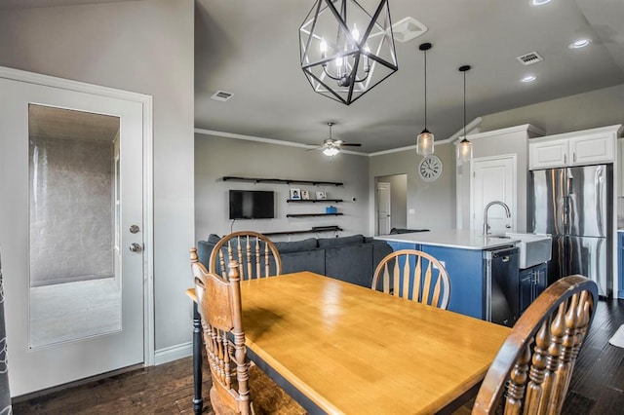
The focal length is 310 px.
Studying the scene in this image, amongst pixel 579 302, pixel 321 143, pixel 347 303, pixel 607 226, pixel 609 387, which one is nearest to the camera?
pixel 579 302

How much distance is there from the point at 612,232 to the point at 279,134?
19.2 ft

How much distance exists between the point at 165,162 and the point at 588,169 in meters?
5.20

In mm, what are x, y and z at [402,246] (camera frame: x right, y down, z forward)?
(938, 411, 3246)

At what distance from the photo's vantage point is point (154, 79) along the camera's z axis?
244cm

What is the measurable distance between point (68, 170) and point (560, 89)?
5.94 metres

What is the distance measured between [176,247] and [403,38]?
289 centimetres

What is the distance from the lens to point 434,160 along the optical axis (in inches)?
304

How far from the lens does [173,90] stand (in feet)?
8.28

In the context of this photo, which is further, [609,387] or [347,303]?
[609,387]

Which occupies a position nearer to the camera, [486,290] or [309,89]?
[486,290]

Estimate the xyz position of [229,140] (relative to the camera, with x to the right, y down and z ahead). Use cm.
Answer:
(-179, -145, 677)

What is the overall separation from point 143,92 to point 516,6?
313 centimetres

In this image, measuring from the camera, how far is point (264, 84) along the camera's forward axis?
13.9 ft

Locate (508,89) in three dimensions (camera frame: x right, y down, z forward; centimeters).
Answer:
(280, -169, 446)

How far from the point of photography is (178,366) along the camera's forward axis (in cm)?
237

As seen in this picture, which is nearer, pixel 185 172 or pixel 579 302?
pixel 579 302

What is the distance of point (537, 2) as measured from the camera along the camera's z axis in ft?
8.43

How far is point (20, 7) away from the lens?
6.42 feet

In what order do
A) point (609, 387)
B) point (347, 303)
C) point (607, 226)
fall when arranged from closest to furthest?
point (347, 303) < point (609, 387) < point (607, 226)

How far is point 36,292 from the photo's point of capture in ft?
6.76

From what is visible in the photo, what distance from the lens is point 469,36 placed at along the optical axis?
3090mm

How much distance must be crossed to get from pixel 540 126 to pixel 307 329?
227 inches
